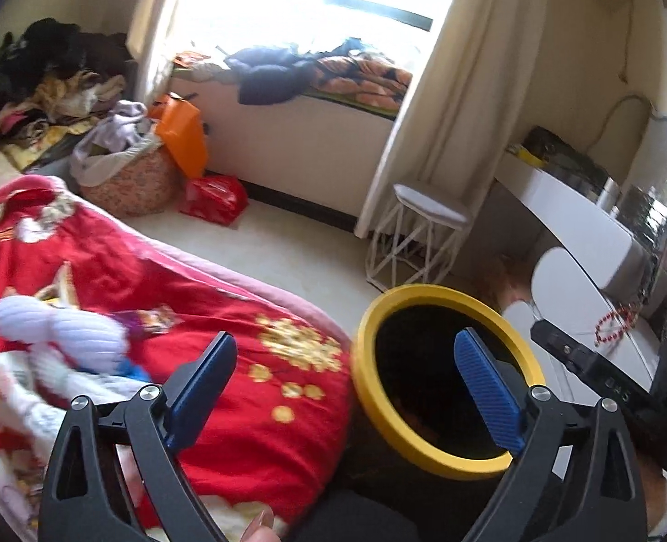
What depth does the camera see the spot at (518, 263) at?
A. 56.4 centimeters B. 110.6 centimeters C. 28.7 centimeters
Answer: B. 110.6 centimeters
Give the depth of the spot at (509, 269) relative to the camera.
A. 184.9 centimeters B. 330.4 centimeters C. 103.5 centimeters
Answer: C. 103.5 centimeters
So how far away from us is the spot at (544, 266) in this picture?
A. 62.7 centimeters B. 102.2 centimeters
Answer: A. 62.7 centimeters
